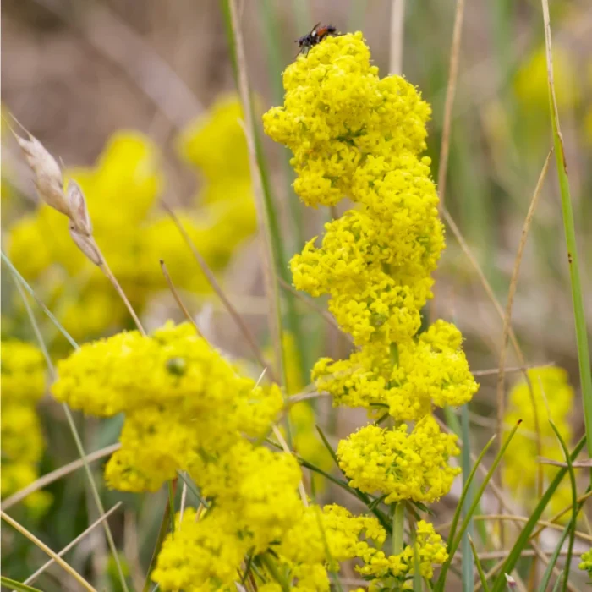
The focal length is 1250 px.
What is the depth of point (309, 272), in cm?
18.8
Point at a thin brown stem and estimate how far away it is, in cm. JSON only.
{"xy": [507, 330], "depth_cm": 22.7}
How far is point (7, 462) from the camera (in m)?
0.290
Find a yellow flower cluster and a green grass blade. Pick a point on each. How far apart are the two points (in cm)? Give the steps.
Yellow flower cluster: at (377, 270), depth ≈ 19.0 cm
Green grass blade: at (474, 504), depth ≈ 17.9 cm
Difference in the image plane ≈ 3.6 cm
Depth difference = 19.0 - 17.9 = 1.1 cm
Total distance = √(difference in the image plane² + depth difference²) = √(3.6² + 1.1²) = 3.8 cm
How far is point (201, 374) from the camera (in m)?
0.164
